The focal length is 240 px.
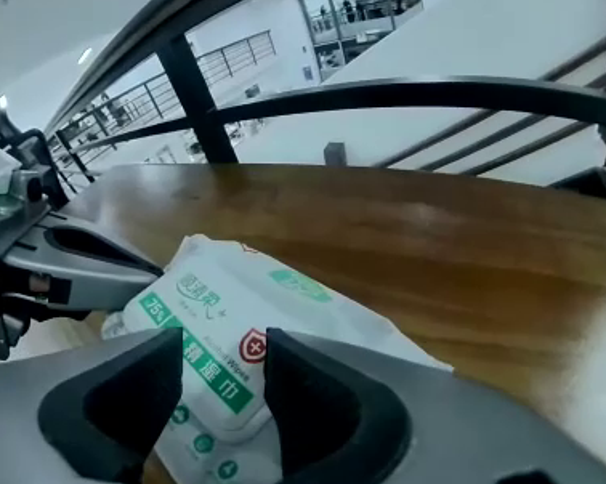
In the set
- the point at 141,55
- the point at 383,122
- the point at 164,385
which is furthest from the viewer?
the point at 383,122

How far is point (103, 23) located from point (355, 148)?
464.2 centimetres

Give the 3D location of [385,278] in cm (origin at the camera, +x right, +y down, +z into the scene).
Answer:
(5.8, 2.5, 17.6)

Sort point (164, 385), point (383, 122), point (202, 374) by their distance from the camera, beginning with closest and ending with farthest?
1. point (164, 385)
2. point (202, 374)
3. point (383, 122)

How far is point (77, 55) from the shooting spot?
2.21m

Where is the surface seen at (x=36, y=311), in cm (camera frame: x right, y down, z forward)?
(-18.1, 6.0, 10.4)

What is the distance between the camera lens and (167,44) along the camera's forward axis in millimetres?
294

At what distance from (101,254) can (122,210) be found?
0.809ft

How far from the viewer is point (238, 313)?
0.13 metres

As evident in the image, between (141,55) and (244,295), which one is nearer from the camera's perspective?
(244,295)

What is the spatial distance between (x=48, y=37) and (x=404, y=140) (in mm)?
5032

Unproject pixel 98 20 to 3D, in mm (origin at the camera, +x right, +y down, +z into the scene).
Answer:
(-3099, -3710, 2013)

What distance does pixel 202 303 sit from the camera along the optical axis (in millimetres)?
131

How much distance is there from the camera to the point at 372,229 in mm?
206

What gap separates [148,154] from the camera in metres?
3.80

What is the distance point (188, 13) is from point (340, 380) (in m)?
0.44

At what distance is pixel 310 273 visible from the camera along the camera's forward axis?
0.623 ft

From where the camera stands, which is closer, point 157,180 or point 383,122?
point 157,180

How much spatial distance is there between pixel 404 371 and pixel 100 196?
59.5cm

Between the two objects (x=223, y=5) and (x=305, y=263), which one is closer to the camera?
(x=305, y=263)

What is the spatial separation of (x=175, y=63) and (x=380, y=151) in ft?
5.99

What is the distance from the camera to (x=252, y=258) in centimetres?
16.4

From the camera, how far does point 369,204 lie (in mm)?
228
